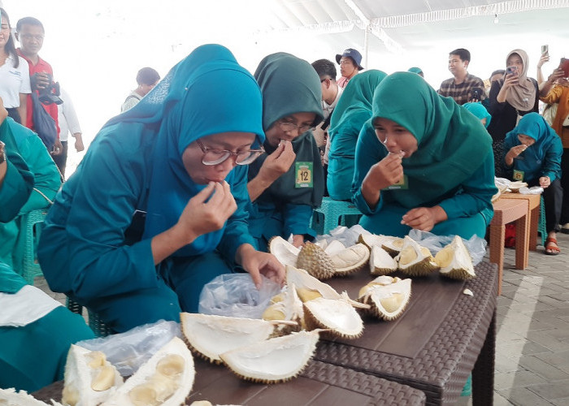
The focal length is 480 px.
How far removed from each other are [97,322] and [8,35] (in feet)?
7.41

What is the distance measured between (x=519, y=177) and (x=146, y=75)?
3.90 meters

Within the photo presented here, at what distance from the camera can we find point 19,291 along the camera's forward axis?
1.09 metres

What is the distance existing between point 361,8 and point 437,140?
6.55m

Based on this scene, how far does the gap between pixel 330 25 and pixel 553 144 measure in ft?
17.3

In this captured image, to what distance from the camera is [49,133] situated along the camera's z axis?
3.40 meters

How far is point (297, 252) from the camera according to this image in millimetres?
1536

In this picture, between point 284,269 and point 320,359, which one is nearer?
point 320,359

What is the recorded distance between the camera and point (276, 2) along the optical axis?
8492 millimetres

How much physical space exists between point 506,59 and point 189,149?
482cm

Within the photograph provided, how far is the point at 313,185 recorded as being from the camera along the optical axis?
2.28 meters

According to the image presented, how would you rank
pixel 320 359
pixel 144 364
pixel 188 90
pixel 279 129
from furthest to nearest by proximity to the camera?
pixel 279 129, pixel 188 90, pixel 320 359, pixel 144 364

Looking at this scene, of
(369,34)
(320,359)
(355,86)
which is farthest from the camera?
(369,34)

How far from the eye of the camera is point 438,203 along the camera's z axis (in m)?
2.20

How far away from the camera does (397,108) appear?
1950 mm

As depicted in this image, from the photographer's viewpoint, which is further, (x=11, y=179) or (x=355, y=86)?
(x=355, y=86)

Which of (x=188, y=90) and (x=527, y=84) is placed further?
(x=527, y=84)

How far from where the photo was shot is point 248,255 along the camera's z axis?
4.79ft

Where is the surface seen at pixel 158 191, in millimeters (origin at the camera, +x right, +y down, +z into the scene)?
(-346, -33, 1330)

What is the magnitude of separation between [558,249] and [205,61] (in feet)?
13.8

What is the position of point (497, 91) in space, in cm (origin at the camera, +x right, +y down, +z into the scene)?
(232, -122, 525)

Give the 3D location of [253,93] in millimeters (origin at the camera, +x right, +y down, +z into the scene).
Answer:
(-85, -299, 1317)

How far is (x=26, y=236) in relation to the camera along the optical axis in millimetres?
2246
